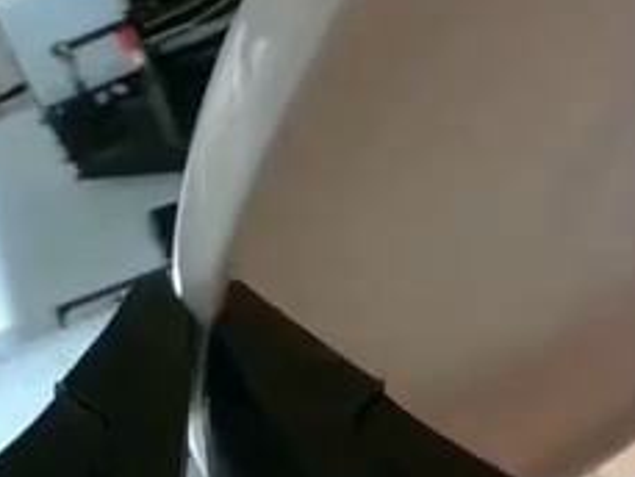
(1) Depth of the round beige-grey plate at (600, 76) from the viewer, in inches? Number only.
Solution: 6.0
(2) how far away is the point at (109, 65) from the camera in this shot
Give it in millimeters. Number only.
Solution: 4091
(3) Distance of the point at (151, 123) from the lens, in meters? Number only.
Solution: 4.229
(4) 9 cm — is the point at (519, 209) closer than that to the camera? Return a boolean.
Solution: false
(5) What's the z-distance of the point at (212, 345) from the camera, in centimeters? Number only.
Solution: 8.9
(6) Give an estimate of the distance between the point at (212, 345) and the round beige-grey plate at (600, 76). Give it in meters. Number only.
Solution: 0.090
